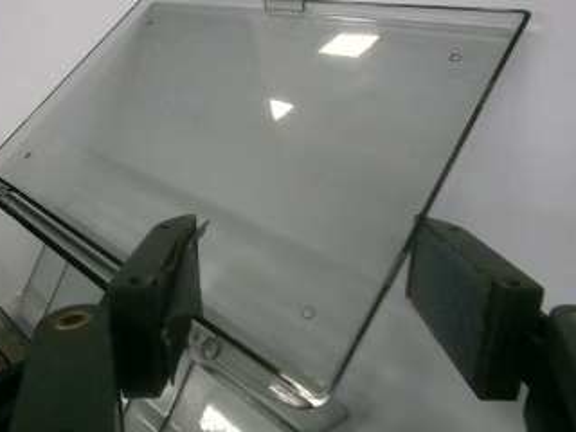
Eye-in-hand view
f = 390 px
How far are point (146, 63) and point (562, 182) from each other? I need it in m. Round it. About 0.19 metres
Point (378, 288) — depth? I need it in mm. About 128 millimetres
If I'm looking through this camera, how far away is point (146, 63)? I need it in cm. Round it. About 20 centimetres
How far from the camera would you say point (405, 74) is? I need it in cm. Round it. About 14 centimetres
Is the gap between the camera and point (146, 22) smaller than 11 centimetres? No
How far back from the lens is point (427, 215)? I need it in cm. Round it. About 13 centimetres
